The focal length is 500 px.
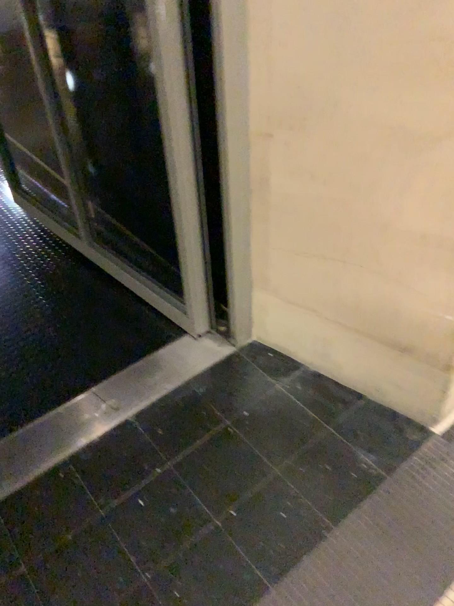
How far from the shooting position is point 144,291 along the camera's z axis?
1.81 meters

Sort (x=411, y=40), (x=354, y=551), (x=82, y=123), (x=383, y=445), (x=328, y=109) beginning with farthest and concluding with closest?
(x=82, y=123) → (x=383, y=445) → (x=354, y=551) → (x=328, y=109) → (x=411, y=40)

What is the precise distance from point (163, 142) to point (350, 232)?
53 cm

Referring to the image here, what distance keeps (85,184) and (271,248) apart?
0.79 meters

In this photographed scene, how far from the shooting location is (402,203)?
106 centimetres

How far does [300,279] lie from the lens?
4.53ft

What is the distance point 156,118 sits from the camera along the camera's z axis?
51.3 inches

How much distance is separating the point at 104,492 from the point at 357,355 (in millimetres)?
769

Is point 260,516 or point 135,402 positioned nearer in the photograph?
point 260,516

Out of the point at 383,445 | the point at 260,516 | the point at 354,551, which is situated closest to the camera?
the point at 354,551

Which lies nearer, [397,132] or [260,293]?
[397,132]

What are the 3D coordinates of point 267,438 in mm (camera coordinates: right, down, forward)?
(113, 386, 1370)

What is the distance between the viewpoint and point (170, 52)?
115 centimetres

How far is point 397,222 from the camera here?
110 cm

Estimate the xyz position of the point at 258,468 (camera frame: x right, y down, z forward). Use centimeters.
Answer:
(8, 45, 130)

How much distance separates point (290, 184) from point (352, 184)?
0.17 meters

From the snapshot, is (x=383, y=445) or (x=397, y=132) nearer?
(x=397, y=132)

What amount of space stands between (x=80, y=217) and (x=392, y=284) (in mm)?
1275

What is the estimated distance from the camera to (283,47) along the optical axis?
3.41 ft

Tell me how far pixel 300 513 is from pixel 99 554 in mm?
477

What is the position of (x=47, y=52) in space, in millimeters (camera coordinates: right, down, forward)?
(-560, -765, 1573)

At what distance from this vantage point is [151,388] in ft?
5.03

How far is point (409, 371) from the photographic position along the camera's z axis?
4.31 ft
